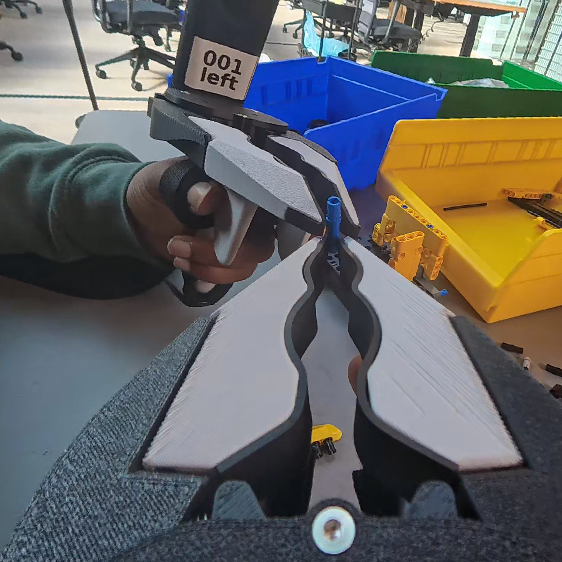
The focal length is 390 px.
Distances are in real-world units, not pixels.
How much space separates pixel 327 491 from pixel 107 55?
4.17m

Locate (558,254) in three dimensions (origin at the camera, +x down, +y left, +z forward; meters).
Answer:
(-0.019, -0.203, 0.252)

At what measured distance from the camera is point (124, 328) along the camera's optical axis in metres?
0.31

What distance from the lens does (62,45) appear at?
3753 millimetres

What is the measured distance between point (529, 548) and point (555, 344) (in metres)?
0.31

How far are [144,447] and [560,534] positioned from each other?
2.58 inches

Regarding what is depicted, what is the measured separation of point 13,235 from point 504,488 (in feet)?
1.21

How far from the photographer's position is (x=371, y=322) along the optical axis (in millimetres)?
93

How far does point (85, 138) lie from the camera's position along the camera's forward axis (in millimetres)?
570

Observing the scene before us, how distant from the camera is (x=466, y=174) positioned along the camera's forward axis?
1.430 feet

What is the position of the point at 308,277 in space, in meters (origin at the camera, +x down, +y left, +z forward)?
(-0.001, -0.010, 0.111)

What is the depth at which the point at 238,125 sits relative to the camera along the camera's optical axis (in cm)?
22.1

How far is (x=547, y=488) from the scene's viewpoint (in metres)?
0.05

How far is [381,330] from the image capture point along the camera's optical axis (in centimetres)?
8.9

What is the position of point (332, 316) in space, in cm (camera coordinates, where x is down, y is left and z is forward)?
(2.9, -4.7, 31.4)

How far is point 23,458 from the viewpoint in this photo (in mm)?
234
